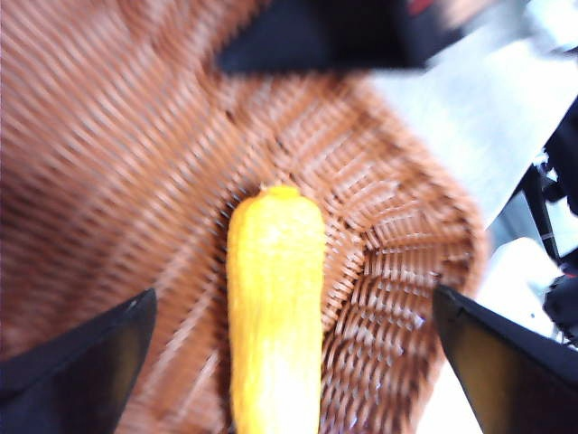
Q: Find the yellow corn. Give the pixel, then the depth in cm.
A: column 275, row 307, 19.3cm
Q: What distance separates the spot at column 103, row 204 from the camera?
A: 19.0cm
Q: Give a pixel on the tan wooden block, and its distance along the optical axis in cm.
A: I'd need a view that shows the tan wooden block, and this one doesn't.
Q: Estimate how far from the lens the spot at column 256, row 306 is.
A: 19.4cm
